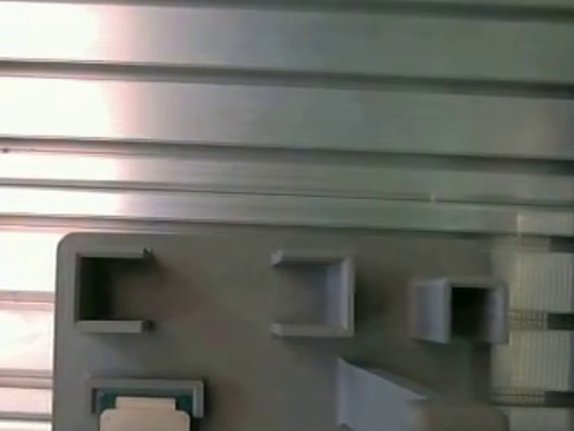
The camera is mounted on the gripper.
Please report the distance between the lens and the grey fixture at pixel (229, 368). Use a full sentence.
Seen from the camera, the grey fixture at pixel (229, 368) lies at a depth of 0.323 m.
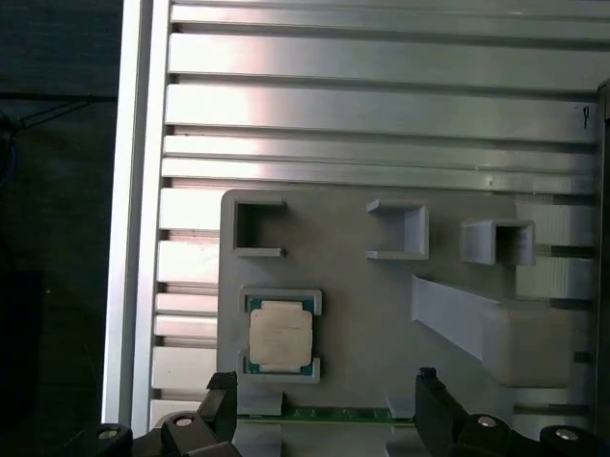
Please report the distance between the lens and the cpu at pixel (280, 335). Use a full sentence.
Seen from the camera, the cpu at pixel (280, 335) lies at a depth of 0.262 m.
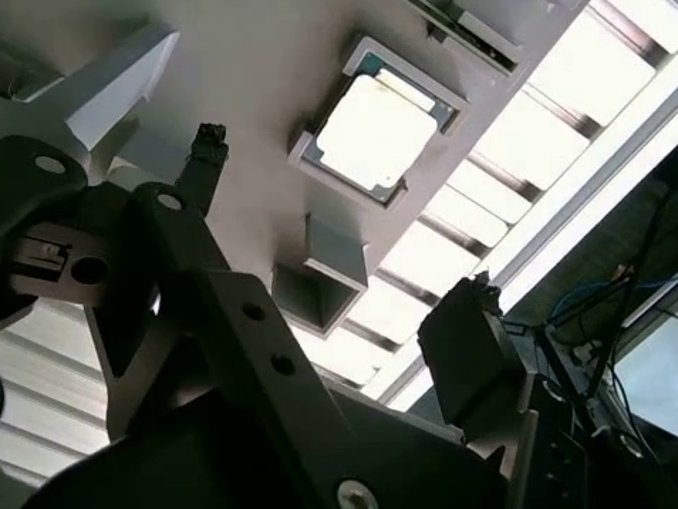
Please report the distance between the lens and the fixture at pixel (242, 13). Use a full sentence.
Seen from the camera, the fixture at pixel (242, 13) lies at a depth of 0.237 m.
